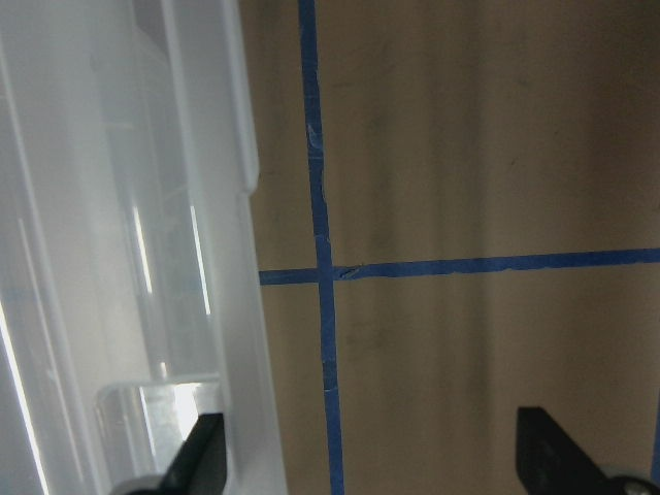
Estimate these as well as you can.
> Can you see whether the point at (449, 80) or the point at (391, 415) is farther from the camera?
point at (391, 415)
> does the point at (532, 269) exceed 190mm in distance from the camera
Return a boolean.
True
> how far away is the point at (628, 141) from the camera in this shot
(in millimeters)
300
